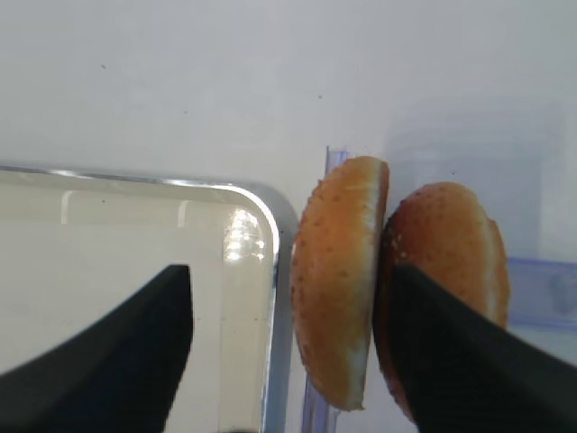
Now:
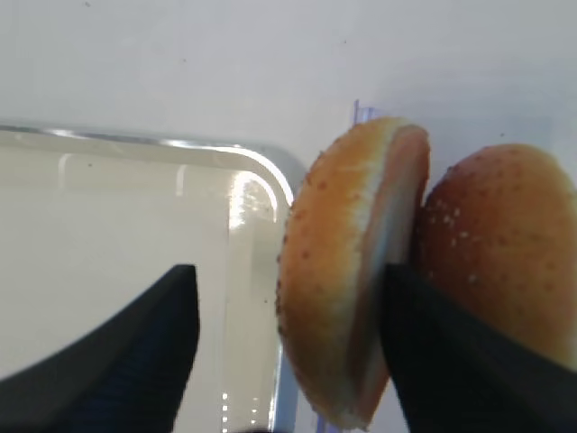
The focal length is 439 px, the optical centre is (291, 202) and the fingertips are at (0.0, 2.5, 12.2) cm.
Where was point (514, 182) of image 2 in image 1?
[438, 213]
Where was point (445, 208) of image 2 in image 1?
[393, 234]
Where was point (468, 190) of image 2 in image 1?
[407, 220]
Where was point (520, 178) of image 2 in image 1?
[443, 209]
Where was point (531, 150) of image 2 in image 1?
[456, 187]
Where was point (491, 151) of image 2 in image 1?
[428, 188]
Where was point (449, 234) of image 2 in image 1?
[394, 255]
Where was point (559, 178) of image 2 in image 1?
[473, 209]
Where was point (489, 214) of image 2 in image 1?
[420, 237]
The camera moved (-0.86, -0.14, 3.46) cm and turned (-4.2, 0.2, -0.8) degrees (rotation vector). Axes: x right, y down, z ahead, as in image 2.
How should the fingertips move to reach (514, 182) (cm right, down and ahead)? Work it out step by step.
In image 1: (438, 213)
Lens distortion: small
With the camera's turn undone = (438, 213) rotated by (4.2, -0.2, 0.8) degrees = (436, 183)
Parallax in x = 436 − 514 = -78 px
Pixels from centre = 436 − 291 = 145 px
Depth = (focal length × move right − pixels from centre × move ahead) ÷ parallax = (439 × (-0.86) − 145 × 3.46) ÷ (-78) = (-377.54 − 501.7) ÷ (-78) = -879.24 ÷ (-78) = 11.3 cm
Right of the camera = (x − centre x) × depth ÷ focal length = (514 − 291) × 11.3 ÷ 439 = 5.7 cm
Down from the camera = (y − centre y) × depth ÷ focal length = (182 − 202) × 11.3 ÷ 439 = -0.5 cm
Offset = (right, down, depth) − fingertips = (5.7, -0.5, 11.3) − (0.0, 2.5, 12.2) = (5.7, -3.0, -0.9) cm
Is that point where the fingertips would close? no
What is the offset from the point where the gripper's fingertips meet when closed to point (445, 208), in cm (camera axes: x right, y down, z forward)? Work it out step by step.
In image 1: (393, 234)
Lens distortion: small
With the camera's turn undone = (393, 234) rotated by (4.2, -0.2, 0.8) degrees = (391, 203)
Parallax in x = 391 − 445 = -54 px
Pixels from centre = 391 − 291 = 100 px
Depth = (focal length × move right − pixels from centre × move ahead) ÷ parallax = (439 × (-0.86) − 100 × 3.46) ÷ (-54) = (-377.54 − 346) ÷ (-54) = -723.54 ÷ (-54) = 13.4 cm
Right of the camera = (x − centre x) × depth ÷ focal length = (445 − 291) × 13.4 ÷ 439 = 4.7 cm
Down from the camera = (y − centre y) × depth ÷ focal length = (208 − 202) × 13.4 ÷ 439 = 0.2 cm
Offset = (right, down, depth) − fingertips = (4.7, 0.2, 13.4) − (0.0, 2.5, 12.2) = (4.7, -2.3, 1.2) cm
Is that point where the fingertips would close? no
